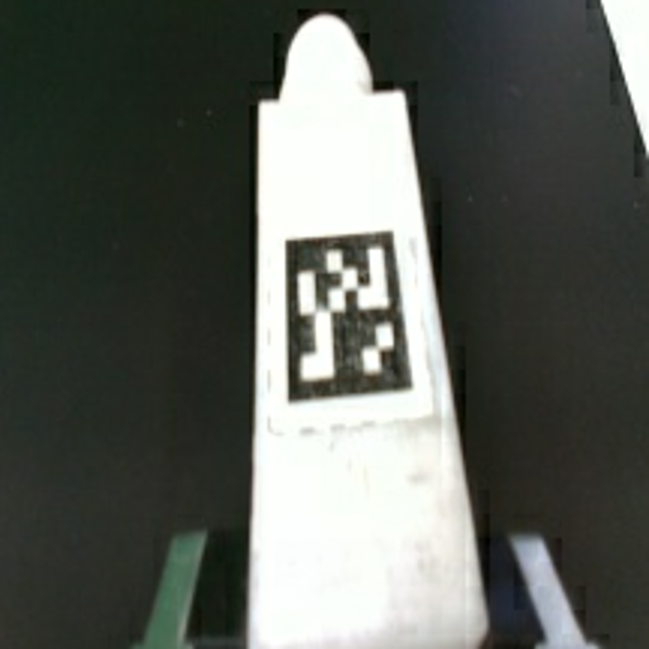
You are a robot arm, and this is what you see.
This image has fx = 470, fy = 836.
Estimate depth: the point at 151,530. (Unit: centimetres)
~9.8 centimetres
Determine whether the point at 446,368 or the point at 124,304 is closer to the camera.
the point at 446,368
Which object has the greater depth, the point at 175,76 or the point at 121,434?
the point at 175,76
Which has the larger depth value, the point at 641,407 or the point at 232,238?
the point at 232,238
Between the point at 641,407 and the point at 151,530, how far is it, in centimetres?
~10.6 centimetres
